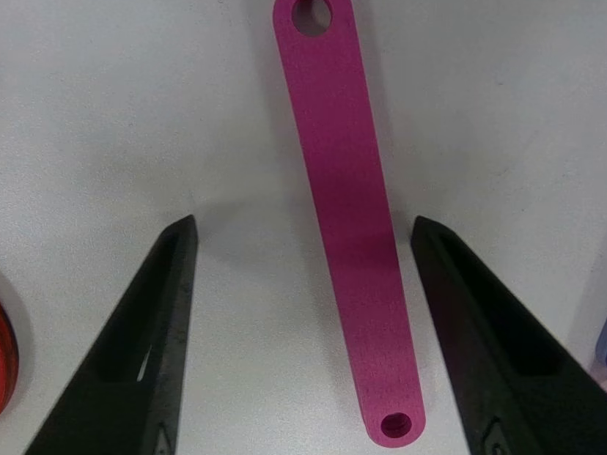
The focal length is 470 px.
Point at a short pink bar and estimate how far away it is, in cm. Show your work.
Pixel: (353, 233)
Edge pixels: (318, 223), (389, 209)
Size in the image = √((389 − 318)² + (223 − 209)²) = 72 px
True size ≈ 1.8 cm
Distance = focal length × true size / size in the image = 470 × 1.8 / 72 = 11.8 cm
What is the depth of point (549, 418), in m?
0.068
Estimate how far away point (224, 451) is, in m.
0.148
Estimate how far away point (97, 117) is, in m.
0.116
